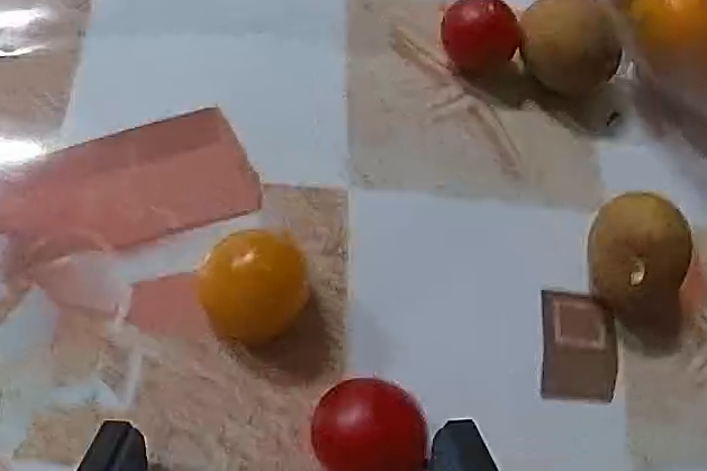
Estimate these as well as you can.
With the red cherry tomato located at x=369, y=432 as reference, answer right or left: where is the yellow tomato located at x=253, y=283 in the image? Answer: Left
In the image, to move the red cherry tomato located at x=369, y=432 to the yellow tomato located at x=253, y=283, is the direction down or up? Answer: Up
Based on the photo, is the yellow tomato located at x=253, y=283 narrow enough to grip with fingers that open to 50 mm? Answer: Yes
